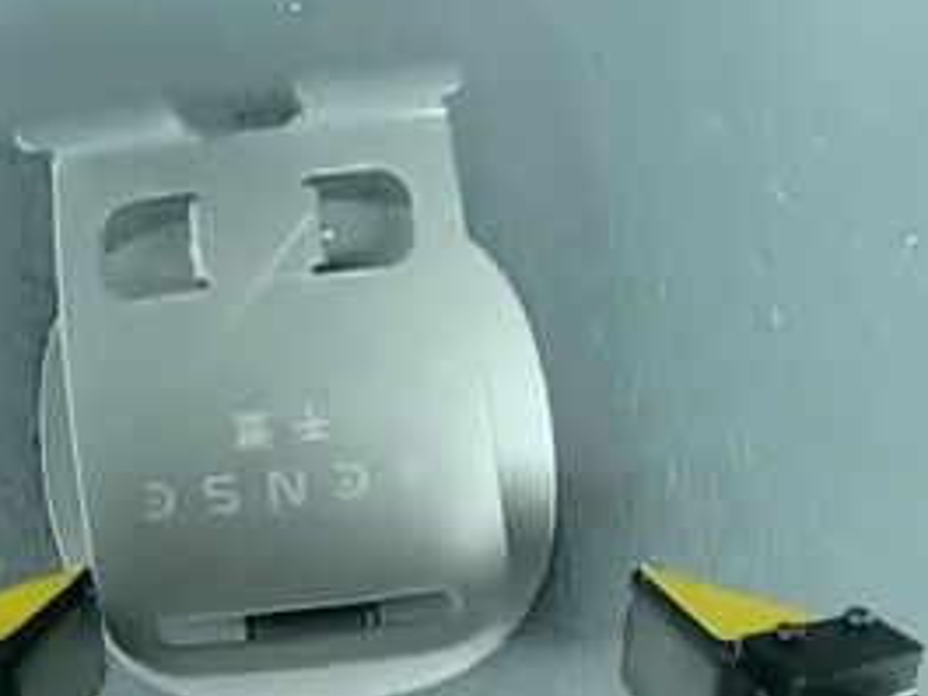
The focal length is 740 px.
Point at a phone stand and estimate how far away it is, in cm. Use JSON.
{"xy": [292, 480], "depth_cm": 9.9}
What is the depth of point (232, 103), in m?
0.12
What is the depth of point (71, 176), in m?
0.10
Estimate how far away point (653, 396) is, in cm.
12.3
